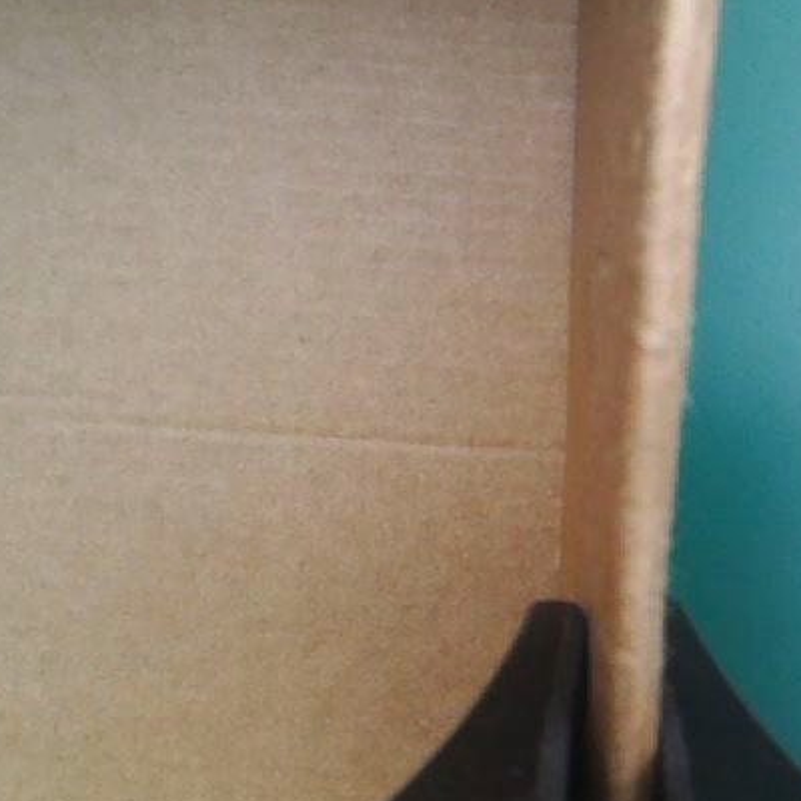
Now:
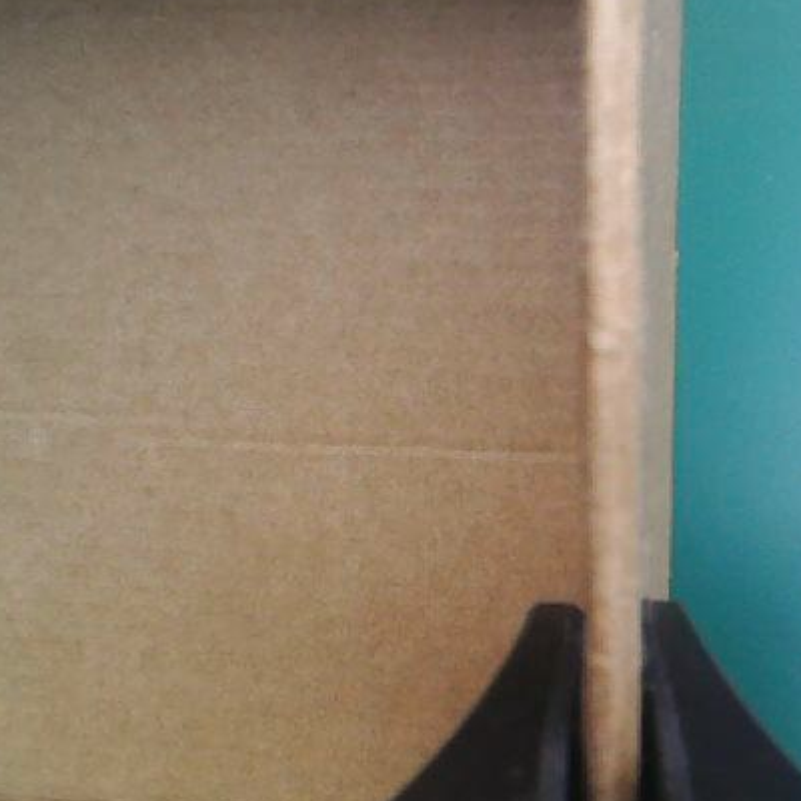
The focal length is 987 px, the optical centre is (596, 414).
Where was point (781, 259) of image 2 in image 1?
[790, 80]
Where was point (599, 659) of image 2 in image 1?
moved
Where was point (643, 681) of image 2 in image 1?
on the gripper
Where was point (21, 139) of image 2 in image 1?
out of view
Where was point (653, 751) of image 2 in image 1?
on the gripper
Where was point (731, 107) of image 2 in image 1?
out of view
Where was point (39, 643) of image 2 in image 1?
out of view
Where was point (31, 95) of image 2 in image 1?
out of view
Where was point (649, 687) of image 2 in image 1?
on the gripper
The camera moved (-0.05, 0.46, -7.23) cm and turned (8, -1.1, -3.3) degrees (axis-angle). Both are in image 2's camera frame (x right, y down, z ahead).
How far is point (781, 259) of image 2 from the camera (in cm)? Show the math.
In image 1: (790, 80)
Lens distortion: small
Corrected for the turn = (790, 80) rotated by (-8, 1.1, 3.3) degrees = (817, 238)
Parallax in x = 817 - 781 = 36 px
Pixels from centre = 817 - 596 = 221 px
Depth = (focal length × move right - pixels from centre × move ahead) / parallax = (987 × (-0.05) - 221 × (-7.23)) / 36 = (-49.35 - (-1597.83)) / 36 = 1548.48 / 36 = 43.0 cm
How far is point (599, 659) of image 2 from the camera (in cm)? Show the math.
In image 1: it moved, so can't triangulate
Depth by eye ≈ 9.2 cm
